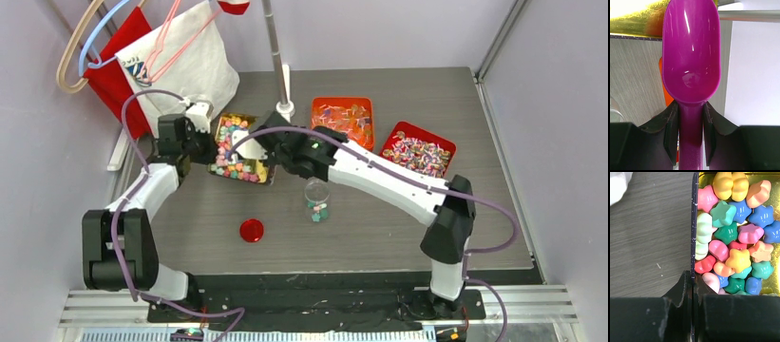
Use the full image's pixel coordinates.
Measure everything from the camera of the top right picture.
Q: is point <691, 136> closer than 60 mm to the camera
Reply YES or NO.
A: NO.
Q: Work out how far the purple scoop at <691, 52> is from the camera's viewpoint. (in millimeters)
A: 144 mm or so.
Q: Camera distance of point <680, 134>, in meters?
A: The depth is 0.127 m.
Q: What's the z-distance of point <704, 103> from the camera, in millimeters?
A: Its depth is about 123 mm.
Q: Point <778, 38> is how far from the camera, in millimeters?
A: About 466 mm.
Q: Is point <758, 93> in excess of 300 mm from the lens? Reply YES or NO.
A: YES.
